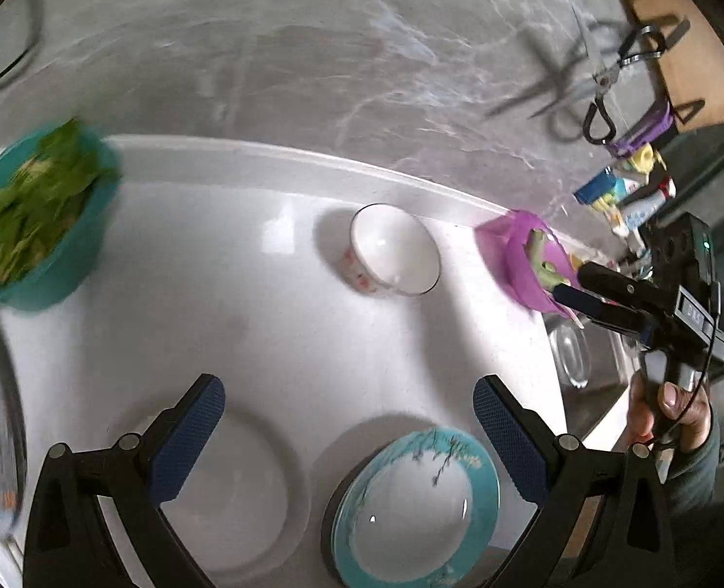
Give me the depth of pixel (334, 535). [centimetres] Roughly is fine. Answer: 18 centimetres
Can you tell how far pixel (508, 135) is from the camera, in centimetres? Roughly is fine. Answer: 33 centimetres
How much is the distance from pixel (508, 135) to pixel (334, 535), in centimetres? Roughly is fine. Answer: 48 centimetres
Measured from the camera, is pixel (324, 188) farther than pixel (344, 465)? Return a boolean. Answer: True
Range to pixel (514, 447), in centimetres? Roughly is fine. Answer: 7 centimetres
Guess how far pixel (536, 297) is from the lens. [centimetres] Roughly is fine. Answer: 42 centimetres
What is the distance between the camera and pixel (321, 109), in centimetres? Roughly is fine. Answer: 27 centimetres
